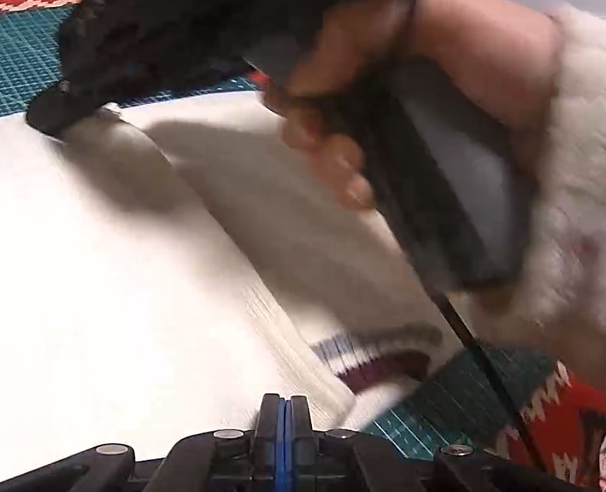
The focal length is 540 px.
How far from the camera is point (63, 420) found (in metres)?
0.135

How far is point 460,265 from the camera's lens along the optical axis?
15.2cm

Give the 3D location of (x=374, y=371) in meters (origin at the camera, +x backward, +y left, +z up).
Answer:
(-0.198, -0.027, -0.047)

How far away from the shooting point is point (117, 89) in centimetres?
20.1

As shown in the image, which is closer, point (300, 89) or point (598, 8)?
point (300, 89)

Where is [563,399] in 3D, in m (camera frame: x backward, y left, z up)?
(-0.240, -0.133, -0.076)

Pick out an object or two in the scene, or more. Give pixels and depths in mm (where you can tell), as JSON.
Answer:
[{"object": "dark striped ribbed band", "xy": [376, 360]}, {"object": "garment", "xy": [57, 282], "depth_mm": 168}]

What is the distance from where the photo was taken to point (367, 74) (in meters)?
0.157

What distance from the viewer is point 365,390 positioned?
19.0 cm

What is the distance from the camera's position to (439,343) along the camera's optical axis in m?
0.224

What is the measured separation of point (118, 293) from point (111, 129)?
97 mm

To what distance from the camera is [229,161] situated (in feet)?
0.866

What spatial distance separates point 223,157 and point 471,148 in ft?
0.483

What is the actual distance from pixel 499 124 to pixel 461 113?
0.012 m

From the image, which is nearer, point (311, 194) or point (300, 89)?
point (300, 89)

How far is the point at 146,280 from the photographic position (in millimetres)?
184

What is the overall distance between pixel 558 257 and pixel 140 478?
0.118 meters

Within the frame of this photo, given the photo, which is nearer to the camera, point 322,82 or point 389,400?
point 322,82
